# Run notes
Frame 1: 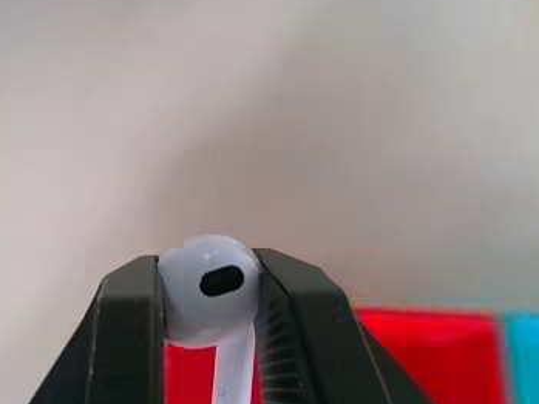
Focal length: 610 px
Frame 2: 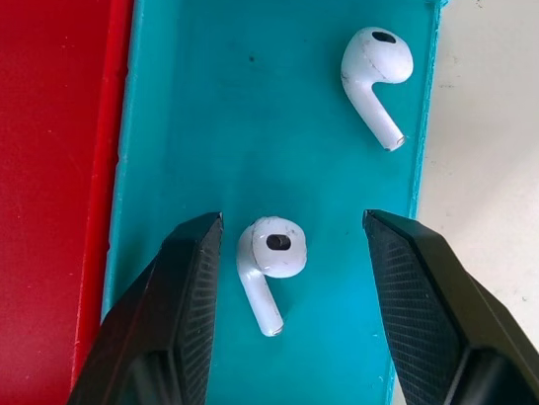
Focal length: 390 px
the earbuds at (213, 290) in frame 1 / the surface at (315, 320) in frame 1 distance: 2.4 cm.
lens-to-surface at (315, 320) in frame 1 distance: 7.3 cm.
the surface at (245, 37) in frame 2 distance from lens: 12.4 cm.
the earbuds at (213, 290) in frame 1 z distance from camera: 9.3 cm.
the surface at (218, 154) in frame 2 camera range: 12.3 cm.
